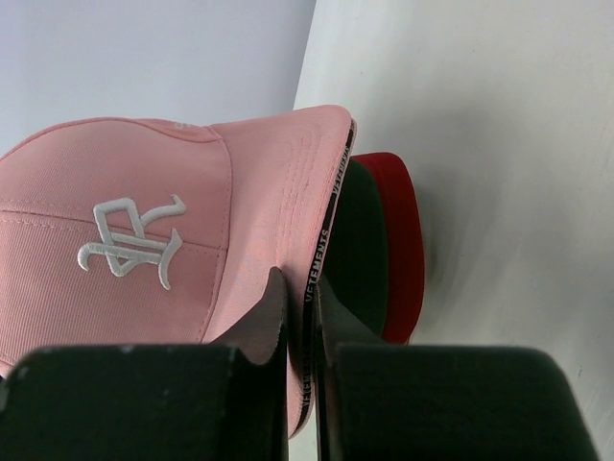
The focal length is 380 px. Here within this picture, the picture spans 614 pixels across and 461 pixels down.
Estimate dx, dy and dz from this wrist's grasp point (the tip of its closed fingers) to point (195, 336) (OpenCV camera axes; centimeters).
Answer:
(-5.4, 3.2, 2.9)

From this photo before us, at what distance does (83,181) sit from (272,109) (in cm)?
60.1

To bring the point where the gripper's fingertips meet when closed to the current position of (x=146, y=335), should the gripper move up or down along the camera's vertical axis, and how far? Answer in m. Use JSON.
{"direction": "down", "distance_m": 0.031}

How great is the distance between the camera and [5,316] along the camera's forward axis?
0.545 feet

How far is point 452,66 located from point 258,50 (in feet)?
1.84

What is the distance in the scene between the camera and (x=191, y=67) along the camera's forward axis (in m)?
0.68

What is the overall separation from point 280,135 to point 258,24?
0.61 meters

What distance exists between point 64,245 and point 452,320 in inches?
7.69

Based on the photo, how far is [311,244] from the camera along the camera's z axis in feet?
0.43

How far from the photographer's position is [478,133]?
19.9 cm

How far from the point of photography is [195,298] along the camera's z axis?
0.596 feet

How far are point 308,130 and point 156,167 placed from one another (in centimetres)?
8.0

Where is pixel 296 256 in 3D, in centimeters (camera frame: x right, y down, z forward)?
(-0.5, 0.8, 13.7)

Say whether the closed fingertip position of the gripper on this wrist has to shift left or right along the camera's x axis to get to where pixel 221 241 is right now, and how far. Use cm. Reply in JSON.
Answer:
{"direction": "left", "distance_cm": 4.4}

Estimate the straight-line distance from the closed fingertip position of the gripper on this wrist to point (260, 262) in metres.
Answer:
0.03

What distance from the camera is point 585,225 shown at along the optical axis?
13.8 cm

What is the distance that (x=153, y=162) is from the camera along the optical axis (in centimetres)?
19.1

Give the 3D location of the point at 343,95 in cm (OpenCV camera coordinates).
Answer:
(3.6, -15.1, 41.0)

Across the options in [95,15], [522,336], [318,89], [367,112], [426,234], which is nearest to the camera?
[522,336]

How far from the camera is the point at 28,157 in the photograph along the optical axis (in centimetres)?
18.3

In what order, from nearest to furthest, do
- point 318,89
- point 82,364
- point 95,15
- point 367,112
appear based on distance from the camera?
point 82,364, point 367,112, point 318,89, point 95,15

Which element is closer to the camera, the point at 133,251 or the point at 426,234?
the point at 133,251

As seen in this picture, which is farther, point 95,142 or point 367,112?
point 367,112

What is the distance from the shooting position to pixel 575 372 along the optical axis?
0.440 ft

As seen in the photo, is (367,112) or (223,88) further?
(223,88)

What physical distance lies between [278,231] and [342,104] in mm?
292

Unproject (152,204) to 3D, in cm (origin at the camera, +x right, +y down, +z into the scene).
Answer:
(-7.8, -1.4, 18.2)
